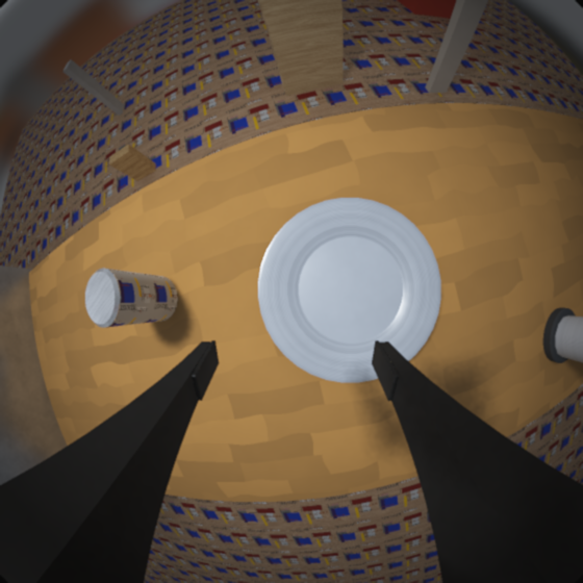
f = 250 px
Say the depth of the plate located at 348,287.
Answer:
About 11.8 in
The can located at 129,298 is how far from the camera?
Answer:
About 9.3 in
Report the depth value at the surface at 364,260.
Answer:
About 11.7 in
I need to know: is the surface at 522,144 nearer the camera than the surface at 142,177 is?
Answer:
Yes
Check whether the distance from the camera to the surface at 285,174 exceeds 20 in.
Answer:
No
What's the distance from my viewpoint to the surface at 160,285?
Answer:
About 11.8 in
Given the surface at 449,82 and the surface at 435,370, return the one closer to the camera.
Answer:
The surface at 435,370
